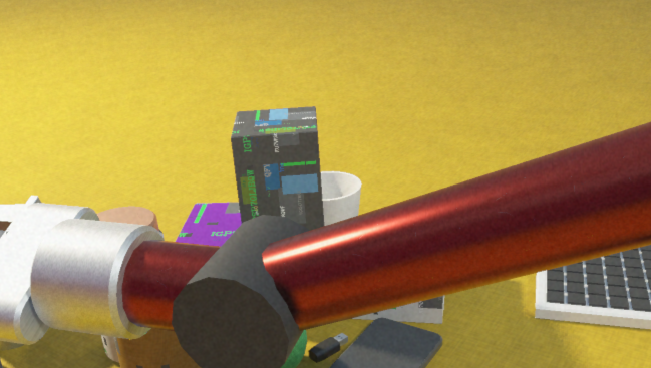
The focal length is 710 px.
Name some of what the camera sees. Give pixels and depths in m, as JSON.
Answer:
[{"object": "plug", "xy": [327, 347], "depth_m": 0.623}]

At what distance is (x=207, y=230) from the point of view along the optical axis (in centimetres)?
84.5

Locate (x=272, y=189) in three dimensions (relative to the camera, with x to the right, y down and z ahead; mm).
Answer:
(-46, 4, 620)

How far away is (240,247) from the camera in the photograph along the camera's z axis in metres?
0.39

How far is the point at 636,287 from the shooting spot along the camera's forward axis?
0.67m

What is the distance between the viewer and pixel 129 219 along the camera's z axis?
0.61 m

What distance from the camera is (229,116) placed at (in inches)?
50.43

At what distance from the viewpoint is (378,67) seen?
153.4 cm

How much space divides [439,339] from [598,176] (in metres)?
0.36

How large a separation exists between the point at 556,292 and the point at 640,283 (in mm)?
84

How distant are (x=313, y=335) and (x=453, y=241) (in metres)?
0.36

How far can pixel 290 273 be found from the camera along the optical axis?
1.200ft

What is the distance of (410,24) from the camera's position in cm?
193.2

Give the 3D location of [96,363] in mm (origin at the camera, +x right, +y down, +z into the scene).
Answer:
(-206, 162, 642)

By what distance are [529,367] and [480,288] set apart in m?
0.13
